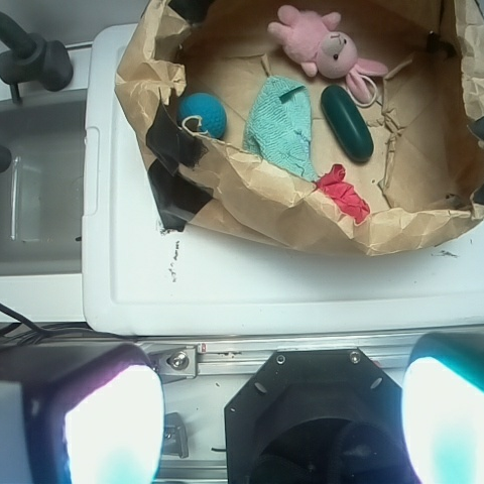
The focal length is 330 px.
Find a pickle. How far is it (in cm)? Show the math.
Pixel: (346, 121)
Opposite edges: (327, 87), (366, 161)
Apparent size = √((366 - 327)² + (161 - 87)²) = 84 px
Physical size ≈ 7.3 cm
Depth = focal length × physical size / apparent size = 330 × 7.3 / 84 = 28.7 cm
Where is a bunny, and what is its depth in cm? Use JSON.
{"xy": [321, 42], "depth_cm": 27.3}
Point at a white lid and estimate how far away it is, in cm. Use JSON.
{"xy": [310, 281], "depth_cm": 28.9}
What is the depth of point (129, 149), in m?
0.299
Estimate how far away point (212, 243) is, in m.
0.292
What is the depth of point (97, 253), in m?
0.292
